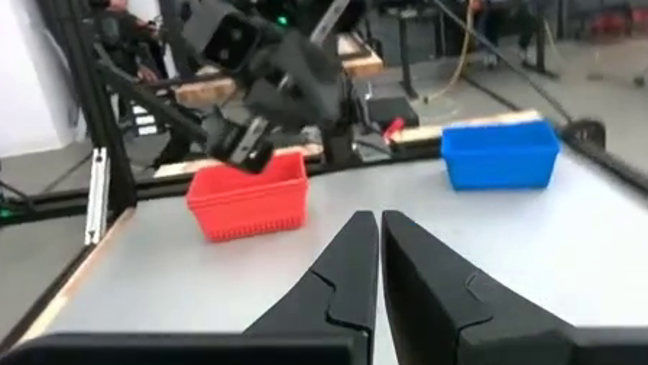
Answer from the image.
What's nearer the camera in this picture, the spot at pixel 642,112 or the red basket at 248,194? The red basket at 248,194
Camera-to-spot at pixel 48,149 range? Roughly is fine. 141 inches
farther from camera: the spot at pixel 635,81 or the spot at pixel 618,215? The spot at pixel 635,81
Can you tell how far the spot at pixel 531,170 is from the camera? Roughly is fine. 23 inches
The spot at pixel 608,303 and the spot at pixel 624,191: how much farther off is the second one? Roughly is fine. 6 inches
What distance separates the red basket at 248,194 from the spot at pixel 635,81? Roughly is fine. 148 inches
